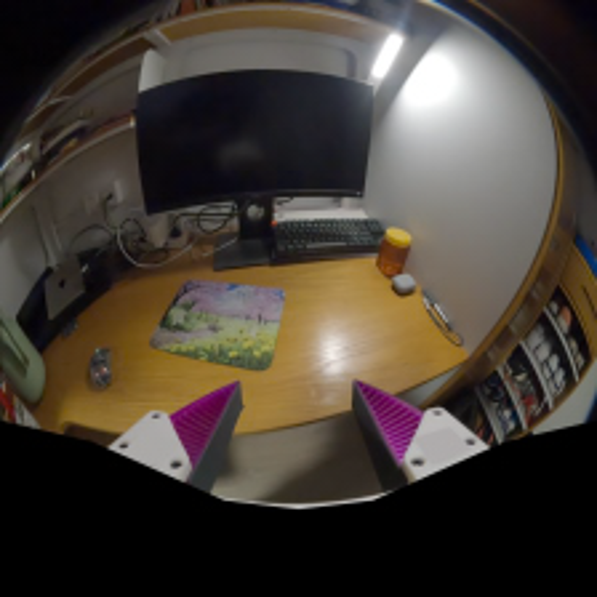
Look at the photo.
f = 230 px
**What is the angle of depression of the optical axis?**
44°

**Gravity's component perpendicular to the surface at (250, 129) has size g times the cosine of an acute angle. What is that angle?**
87°

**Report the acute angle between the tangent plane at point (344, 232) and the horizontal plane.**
15°

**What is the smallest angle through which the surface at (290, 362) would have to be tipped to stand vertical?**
90°

